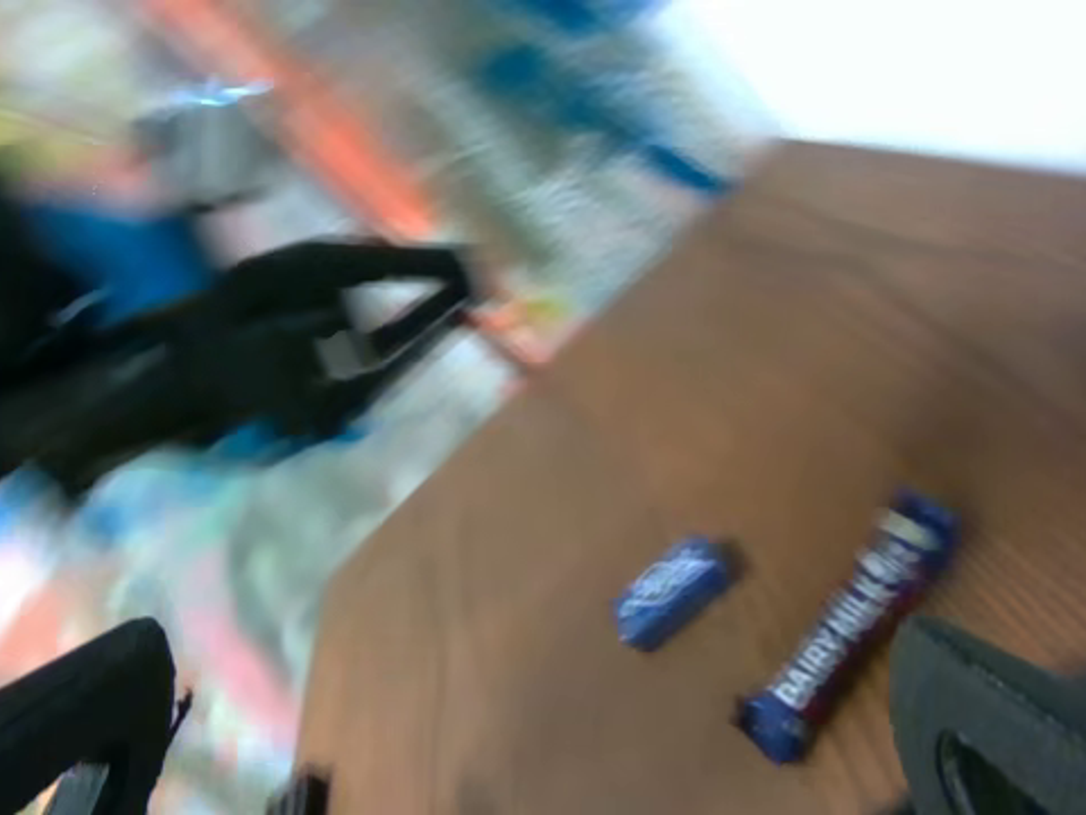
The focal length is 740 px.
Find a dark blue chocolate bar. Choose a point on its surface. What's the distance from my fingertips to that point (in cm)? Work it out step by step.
Where the fingertips would meet: pixel (518, 673), depth ≈ 9.5 cm
Dark blue chocolate bar: pixel (679, 585), depth ≈ 45.6 cm
Ahead = object depth − fingertip depth = 45.6 − 9.5 = 36.1 cm
Right of the fingertips ≈ 9.9 cm
Down from the fingertips ≈ 7.8 cm
Straight-line distance = √(ahead² + right² + down²) = √(36.1² + 9.9² + 7.8²) = 38.2 cm
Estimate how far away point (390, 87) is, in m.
0.82
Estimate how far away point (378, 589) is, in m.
0.85
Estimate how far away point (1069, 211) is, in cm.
44.4
